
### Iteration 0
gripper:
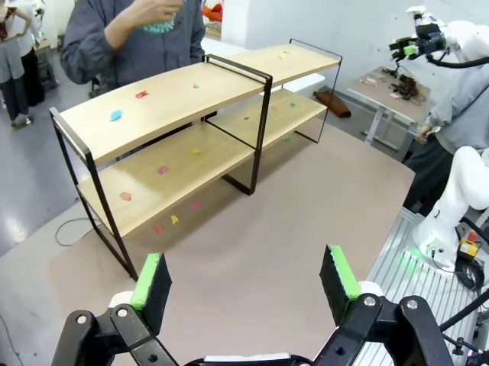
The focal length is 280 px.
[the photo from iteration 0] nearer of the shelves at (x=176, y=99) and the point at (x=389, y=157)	the shelves at (x=176, y=99)
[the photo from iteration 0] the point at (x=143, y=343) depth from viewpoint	3.0 in

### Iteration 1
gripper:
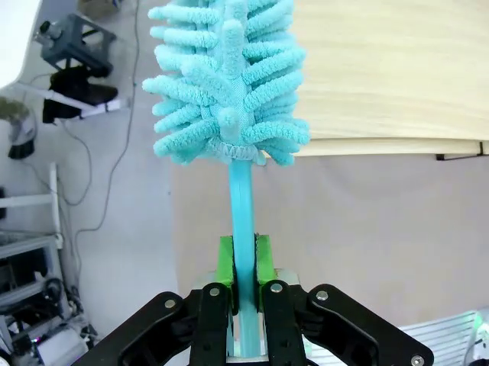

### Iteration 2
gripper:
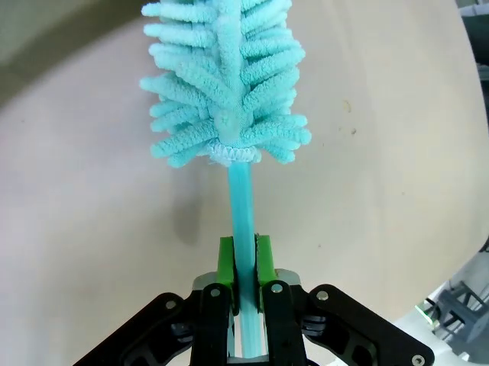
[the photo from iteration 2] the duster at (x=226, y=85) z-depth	3.9 in
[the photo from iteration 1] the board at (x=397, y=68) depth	8.2 in
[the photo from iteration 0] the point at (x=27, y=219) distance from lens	62.2 in
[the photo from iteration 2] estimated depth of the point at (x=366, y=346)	3.1 in
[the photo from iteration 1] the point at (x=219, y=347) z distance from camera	3.1 in
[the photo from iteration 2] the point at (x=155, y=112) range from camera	4.4 in
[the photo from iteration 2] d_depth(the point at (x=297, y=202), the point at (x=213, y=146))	4.6 in
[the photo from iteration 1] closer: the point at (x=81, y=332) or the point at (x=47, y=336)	the point at (x=47, y=336)
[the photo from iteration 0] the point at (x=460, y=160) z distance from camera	28.1 in
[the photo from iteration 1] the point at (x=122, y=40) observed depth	60.6 in
